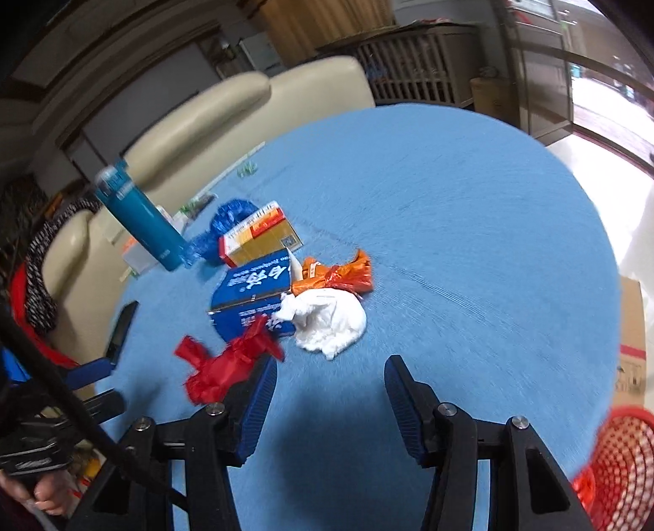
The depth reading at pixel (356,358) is 183 mm.
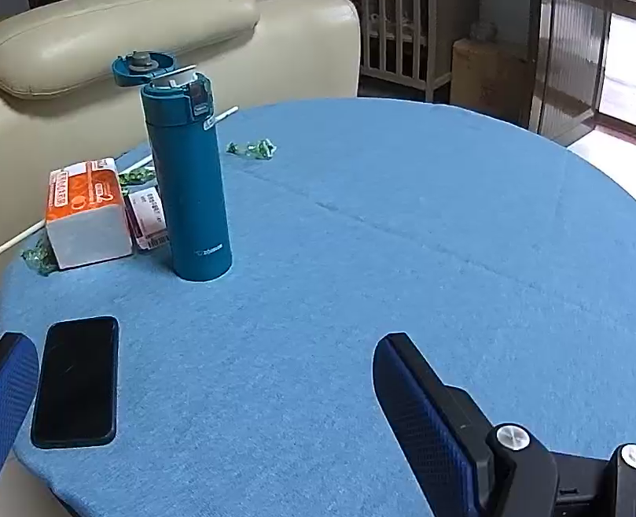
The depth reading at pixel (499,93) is 2177 mm.
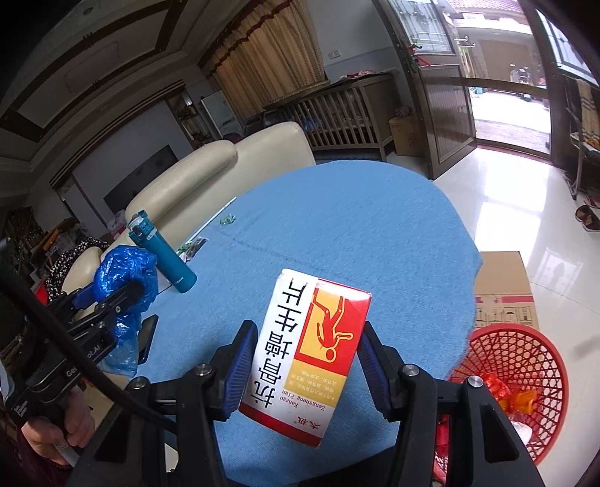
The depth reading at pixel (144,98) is 2724 mm.
